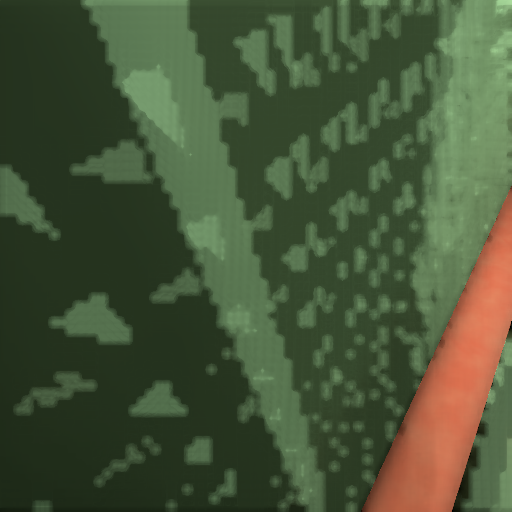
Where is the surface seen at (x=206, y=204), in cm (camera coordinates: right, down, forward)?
(-1.3, -1.3, 8.4)

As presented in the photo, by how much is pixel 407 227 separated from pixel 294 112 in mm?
158

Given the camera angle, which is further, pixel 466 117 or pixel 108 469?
pixel 466 117

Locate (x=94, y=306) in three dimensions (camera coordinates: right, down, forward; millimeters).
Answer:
(-34, 11, 68)

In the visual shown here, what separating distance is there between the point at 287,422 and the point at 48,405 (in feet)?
0.394

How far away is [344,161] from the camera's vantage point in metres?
0.134

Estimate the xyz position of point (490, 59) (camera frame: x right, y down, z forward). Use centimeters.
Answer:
(20.7, -17.3, 28.4)

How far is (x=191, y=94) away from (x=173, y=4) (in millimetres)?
16

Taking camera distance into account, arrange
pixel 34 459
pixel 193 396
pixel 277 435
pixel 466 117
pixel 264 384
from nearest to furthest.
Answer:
pixel 34 459 < pixel 193 396 < pixel 264 384 < pixel 277 435 < pixel 466 117

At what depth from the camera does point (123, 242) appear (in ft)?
0.228

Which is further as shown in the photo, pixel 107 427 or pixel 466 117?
pixel 466 117

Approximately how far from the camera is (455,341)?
52.6 cm

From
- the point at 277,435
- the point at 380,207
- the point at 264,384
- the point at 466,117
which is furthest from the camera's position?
the point at 466,117

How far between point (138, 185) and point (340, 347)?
6.12 inches

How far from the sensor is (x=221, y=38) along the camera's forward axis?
0.245 ft

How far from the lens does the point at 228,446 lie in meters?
0.123

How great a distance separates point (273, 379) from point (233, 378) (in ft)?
0.094

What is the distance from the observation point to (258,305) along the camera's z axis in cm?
11.4

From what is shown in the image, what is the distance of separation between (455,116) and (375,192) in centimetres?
14.0

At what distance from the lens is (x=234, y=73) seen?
0.080 m

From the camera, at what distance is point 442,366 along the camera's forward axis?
1.635 ft

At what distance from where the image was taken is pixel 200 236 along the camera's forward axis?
8.5 cm
